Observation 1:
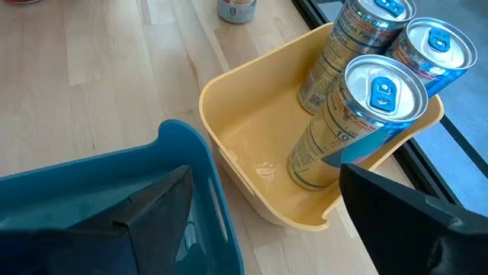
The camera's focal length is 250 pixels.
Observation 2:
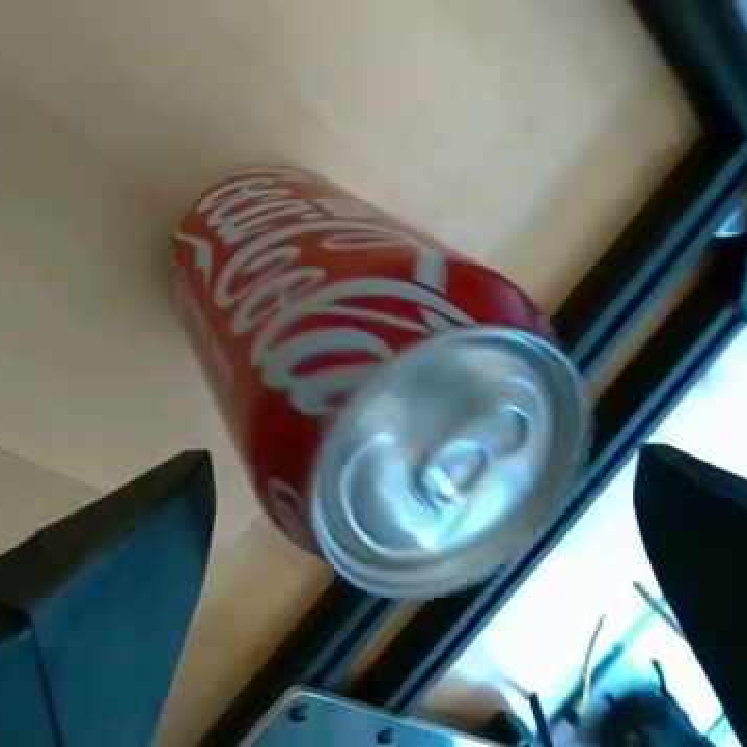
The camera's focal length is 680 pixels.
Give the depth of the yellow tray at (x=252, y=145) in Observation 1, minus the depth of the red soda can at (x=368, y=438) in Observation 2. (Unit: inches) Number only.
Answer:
6
